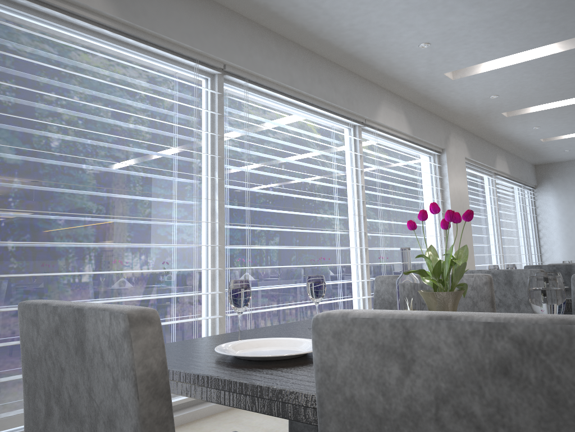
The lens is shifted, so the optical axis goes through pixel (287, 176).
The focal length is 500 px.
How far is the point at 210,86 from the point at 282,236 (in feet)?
3.96

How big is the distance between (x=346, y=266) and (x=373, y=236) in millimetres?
567

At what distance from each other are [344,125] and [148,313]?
4051 mm

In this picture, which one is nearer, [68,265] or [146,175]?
[68,265]

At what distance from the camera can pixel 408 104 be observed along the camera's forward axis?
530 centimetres

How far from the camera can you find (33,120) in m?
2.28

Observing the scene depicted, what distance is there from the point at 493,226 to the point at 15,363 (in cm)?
680

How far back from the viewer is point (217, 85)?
327cm

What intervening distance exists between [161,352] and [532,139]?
7690mm

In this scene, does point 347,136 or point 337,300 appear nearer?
point 337,300

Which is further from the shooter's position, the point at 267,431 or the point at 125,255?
the point at 125,255

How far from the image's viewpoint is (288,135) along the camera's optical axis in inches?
153

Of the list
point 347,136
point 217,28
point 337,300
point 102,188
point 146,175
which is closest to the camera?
point 102,188

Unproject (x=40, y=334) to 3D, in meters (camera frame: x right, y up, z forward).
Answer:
(-0.36, -0.23, 0.72)

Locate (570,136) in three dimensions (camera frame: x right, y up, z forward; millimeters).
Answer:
(4102, 577, 7189)

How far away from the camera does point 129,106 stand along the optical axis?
9.22ft

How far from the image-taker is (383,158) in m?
5.05

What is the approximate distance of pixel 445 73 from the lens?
15.2 ft

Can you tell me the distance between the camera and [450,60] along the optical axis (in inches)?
169

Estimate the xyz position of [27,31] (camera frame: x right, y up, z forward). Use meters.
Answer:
(-1.21, 0.68, 2.32)

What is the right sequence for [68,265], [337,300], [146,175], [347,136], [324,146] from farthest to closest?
[347,136] > [324,146] > [337,300] > [146,175] > [68,265]

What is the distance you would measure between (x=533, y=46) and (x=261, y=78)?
229cm

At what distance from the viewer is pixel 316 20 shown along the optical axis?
3.52 meters
